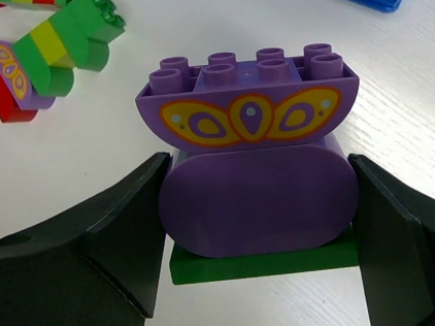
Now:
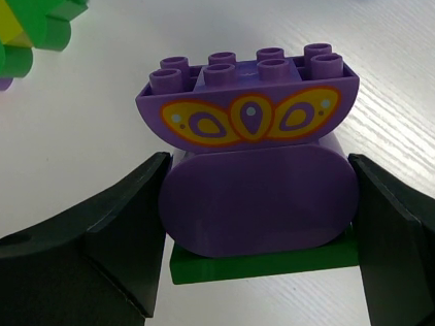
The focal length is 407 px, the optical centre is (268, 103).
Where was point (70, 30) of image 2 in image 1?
[108, 52]
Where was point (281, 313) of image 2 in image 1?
out of view
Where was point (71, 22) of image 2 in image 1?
[109, 44]
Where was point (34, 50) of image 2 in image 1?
[75, 70]
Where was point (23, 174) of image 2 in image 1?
[62, 188]
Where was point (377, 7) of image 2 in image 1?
[399, 23]
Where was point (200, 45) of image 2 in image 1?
hidden
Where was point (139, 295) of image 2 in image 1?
on the gripper
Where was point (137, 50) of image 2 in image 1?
hidden
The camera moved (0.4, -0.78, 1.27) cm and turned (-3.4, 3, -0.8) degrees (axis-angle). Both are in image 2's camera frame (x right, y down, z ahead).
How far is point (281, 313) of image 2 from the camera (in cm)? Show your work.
Same point in image 1: out of view, so can't triangulate
Depth ≈ 31.5 cm
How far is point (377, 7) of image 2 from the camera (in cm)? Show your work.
Same point in image 1: (399, 23)
Lens distortion: small
Without the rotation = (399, 23) rotated by (3.4, -3, 0.8) degrees = (379, 1)
Parallax in y = 1 - 7 = -6 px, too small to triangulate
Depth ≈ 29.7 cm
